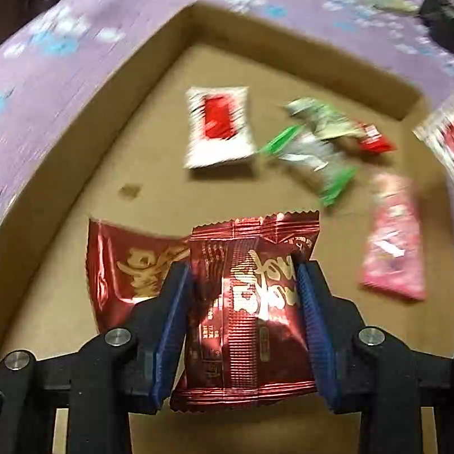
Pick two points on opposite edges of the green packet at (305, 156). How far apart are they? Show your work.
True size: about 5.0 cm
Edges: (279, 134), (344, 189)
Apparent size = sqrt((344 - 279)^2 + (189 - 134)^2) = 85 px
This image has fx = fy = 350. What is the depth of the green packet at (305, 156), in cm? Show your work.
Depth = focal length * true size / apparent size = 350 * 5.0 / 85 = 20.6 cm
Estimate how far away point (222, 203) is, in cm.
18.3
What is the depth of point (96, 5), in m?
0.264
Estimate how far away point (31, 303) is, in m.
0.128
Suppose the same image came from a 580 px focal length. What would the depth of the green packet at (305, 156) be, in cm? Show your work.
Depth = focal length * true size / apparent size = 580 * 5.0 / 85 = 34.1 cm
